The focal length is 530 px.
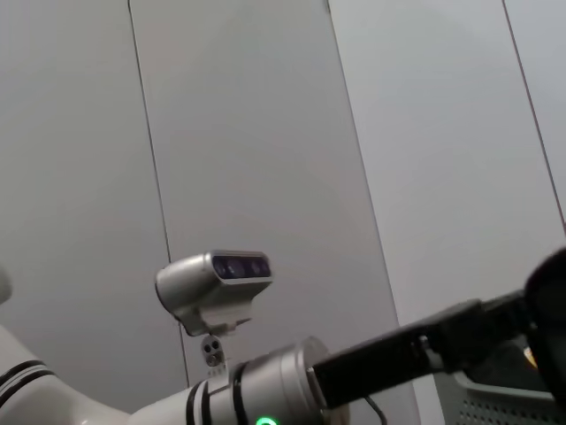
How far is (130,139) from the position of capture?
82.3 cm

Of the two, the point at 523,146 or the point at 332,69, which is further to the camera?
the point at 332,69

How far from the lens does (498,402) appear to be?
41.1 cm

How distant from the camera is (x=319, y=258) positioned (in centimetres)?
95.4

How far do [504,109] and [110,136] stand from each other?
1.879ft

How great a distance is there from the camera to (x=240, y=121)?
3.031 ft

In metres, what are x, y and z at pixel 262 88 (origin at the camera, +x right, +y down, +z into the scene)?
(-0.048, -0.223, 0.958)

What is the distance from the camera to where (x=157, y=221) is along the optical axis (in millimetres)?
820

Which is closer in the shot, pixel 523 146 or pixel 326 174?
pixel 523 146

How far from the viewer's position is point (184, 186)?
851mm

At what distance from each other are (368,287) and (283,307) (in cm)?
18.4

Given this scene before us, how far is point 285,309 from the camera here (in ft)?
2.95

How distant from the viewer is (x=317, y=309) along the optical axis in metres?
0.93

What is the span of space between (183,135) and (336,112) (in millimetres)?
318

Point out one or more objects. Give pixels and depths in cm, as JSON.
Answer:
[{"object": "grey panelled wall", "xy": [266, 133], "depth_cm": 94.5}, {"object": "box", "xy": [495, 399], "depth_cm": 41.2}]

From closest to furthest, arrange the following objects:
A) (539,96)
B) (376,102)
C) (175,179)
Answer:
(539,96) → (175,179) → (376,102)

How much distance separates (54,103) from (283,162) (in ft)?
1.24

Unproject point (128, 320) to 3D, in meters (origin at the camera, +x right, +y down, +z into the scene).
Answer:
(-0.230, 0.154, 0.772)
